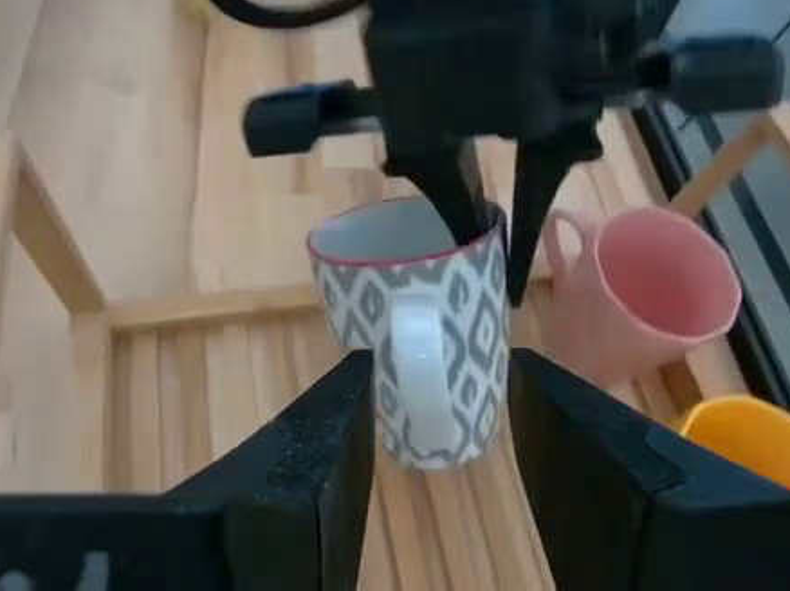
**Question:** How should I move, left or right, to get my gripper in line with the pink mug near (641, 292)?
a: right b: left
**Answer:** a

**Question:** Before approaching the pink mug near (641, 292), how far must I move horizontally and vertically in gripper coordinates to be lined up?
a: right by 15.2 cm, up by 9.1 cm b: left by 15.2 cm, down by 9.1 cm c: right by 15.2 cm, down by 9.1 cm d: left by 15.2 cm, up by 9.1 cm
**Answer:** c

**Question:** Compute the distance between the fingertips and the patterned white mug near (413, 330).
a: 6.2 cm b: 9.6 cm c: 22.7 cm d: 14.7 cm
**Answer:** b

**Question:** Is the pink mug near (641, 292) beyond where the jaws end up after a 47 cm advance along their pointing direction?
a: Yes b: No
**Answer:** b

